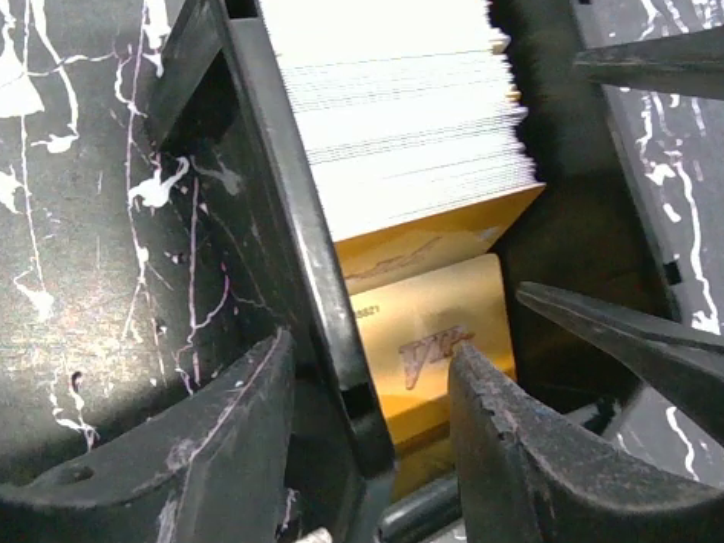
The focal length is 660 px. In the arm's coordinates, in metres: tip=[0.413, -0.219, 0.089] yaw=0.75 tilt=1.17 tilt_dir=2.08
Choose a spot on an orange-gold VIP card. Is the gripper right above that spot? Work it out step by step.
Orange-gold VIP card: at (440, 309)
Spot straight below the gripper: (366, 357)
Error right in the image: about 0.061 m
Error up in the image: about 0.027 m
Image right, in the arm's axes = (cos(yaw), sin(yaw)) = (cos(0.75), sin(0.75)) = (0.732, 0.682)
Image up, in the arm's axes = (-sin(yaw), cos(yaw)) = (-0.682, 0.732)
Move = error right * image right + error up * image up = 0.061 * (0.732, 0.682) + 0.027 * (-0.682, 0.732) = (0.026, 0.061) m
New position = tip + move = (0.413, -0.219) + (0.026, 0.061) = (0.439, -0.158) m
Length of the move = sqrt(0.026^2 + 0.061^2) = 0.066 m
Lined up (within 0.02 m)? 0.066 >= 0.02, so no
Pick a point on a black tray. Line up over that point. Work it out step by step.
Black tray: at (580, 245)
Spot straight below the gripper: (366, 357)
Error right in the image: about 0.087 m
Error up in the image: about 0.043 m
Image right, in the arm's axes = (cos(yaw), sin(yaw)) = (cos(0.75), sin(0.75)) = (0.732, 0.682)
Image up, in the arm's axes = (-sin(yaw), cos(yaw)) = (-0.682, 0.732)
Move = error right * image right + error up * image up = 0.087 * (0.732, 0.682) + 0.043 * (-0.682, 0.732) = (0.034, 0.091) m
New position = tip + move = (0.413, -0.219) + (0.034, 0.091) = (0.447, -0.128) m
Length of the move = sqrt(0.034^2 + 0.091^2) = 0.097 m
Lined up before moving (within 0.02 m)? 0.097 >= 0.02, so no
